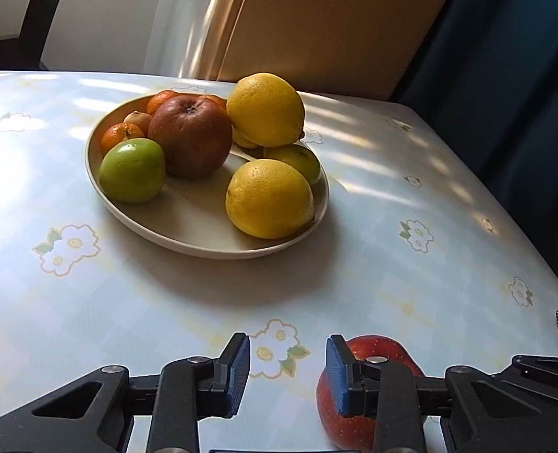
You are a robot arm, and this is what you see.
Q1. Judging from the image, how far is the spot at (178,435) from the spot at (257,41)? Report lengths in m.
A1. 0.503 m

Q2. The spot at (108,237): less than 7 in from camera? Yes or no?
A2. no

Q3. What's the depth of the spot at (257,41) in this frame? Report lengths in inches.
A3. 18.8 in

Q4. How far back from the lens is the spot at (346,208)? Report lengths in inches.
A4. 14.2 in

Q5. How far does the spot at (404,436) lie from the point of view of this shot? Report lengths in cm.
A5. 6.4 cm

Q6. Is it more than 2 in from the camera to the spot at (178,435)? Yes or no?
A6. yes

